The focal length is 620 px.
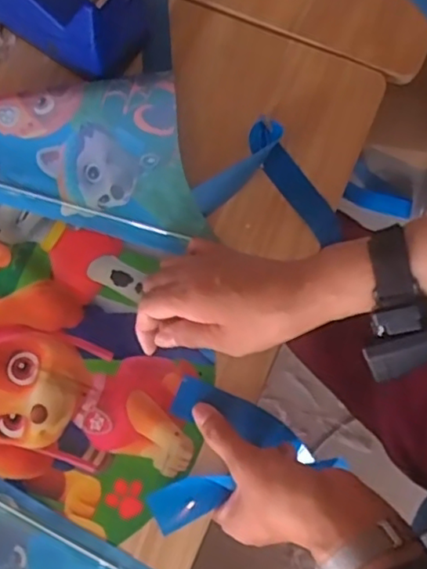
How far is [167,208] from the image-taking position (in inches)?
20.61

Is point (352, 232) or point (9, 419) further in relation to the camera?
point (352, 232)

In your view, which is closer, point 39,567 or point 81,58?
point 39,567

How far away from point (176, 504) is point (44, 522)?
0.339 feet

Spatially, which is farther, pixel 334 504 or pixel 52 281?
pixel 52 281

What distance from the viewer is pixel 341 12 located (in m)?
0.578

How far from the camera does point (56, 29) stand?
0.505m

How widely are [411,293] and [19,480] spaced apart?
1.058ft

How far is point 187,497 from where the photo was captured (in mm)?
471

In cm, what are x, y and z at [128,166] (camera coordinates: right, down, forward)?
(-7.4, -10.2, 52.4)

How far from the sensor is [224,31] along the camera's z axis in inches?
22.59

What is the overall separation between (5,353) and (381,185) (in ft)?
2.702

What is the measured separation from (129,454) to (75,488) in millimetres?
49

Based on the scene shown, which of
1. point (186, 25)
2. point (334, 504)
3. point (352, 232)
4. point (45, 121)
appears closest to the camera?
point (334, 504)

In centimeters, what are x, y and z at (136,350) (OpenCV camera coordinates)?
(-6.3, 5.4, 50.1)

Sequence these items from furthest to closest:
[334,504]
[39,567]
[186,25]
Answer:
[186,25] > [39,567] > [334,504]

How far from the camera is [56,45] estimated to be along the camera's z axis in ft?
1.749

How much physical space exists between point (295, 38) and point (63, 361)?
360 mm

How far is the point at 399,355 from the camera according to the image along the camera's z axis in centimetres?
41.2

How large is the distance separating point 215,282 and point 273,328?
51mm

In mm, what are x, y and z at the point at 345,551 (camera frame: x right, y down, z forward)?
(78, 160, 382)

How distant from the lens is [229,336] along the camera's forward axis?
44.4 centimetres

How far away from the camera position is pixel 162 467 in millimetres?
482
